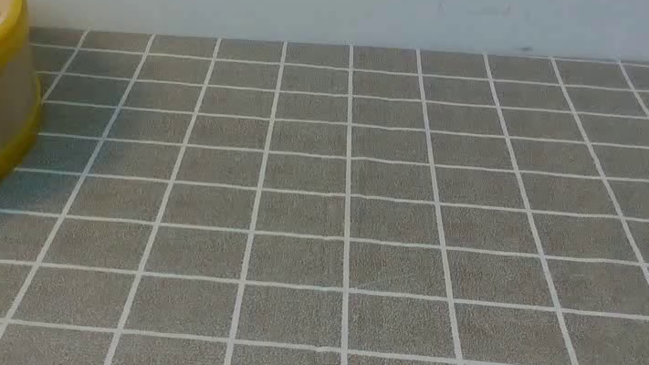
Q1. how far is the point at (x=233, y=15) from the point at (x=267, y=242) in real life
Answer in m.
A1. 0.246

Q2. Distance of the point at (x=72, y=247) from the lens, in m?
A2. 0.383

Q3. Calculate the distance from the point at (x=199, y=211) to the point at (x=72, y=247). Answer in m.
A3. 0.066

Q4. Using depth, how far is the point at (x=162, y=317) from the point at (x=269, y=3), in m?
A4. 0.301

Q5. Estimate the distance from the camera to the point at (x=162, y=317). Answer in m.
A5. 0.346

Q6. Find the distance between the point at (x=199, y=211) and the camera. Answer in m.
A6. 0.415

Q7. distance from camera to the point at (x=269, y=3), in m?
A7. 0.584

Q8. What distance is the point at (x=503, y=262) from the camera at, in m?
A8. 0.396

